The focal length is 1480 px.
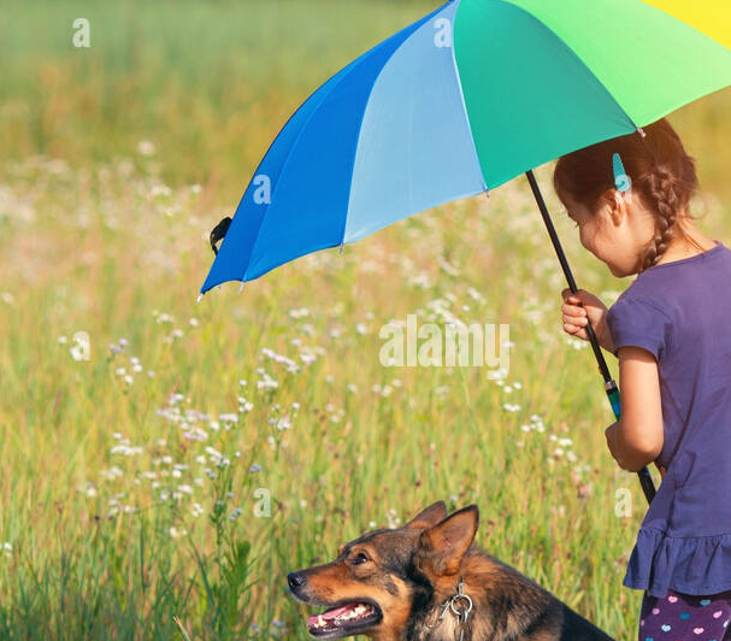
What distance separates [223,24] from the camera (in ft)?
87.8

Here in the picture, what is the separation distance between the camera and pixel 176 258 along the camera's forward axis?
966cm

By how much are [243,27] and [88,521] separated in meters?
21.3

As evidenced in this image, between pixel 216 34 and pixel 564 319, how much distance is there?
22.0m

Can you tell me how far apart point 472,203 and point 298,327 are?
6.82 ft

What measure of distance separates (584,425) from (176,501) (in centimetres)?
212

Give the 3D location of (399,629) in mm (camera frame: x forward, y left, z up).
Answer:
(4169, -96, -880)

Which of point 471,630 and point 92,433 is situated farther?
point 92,433

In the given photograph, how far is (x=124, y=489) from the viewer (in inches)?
233

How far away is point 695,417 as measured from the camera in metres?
3.74

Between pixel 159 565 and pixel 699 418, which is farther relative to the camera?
pixel 159 565

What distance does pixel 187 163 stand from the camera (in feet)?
56.5

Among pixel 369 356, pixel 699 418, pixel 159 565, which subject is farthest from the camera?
pixel 369 356

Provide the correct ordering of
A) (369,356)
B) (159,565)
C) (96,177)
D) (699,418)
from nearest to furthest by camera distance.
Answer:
(699,418) < (159,565) < (369,356) < (96,177)

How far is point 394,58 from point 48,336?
4.73 meters

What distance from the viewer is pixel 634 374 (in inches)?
145

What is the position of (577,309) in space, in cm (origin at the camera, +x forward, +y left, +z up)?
(387, -56, 3)

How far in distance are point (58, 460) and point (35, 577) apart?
0.82 metres

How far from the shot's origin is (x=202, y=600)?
5.50 meters

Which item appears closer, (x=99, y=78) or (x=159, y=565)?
(x=159, y=565)

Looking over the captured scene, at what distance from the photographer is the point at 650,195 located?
3.75 m

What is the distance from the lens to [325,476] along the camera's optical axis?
5979mm

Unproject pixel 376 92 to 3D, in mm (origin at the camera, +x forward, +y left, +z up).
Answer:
(3803, -29, 579)
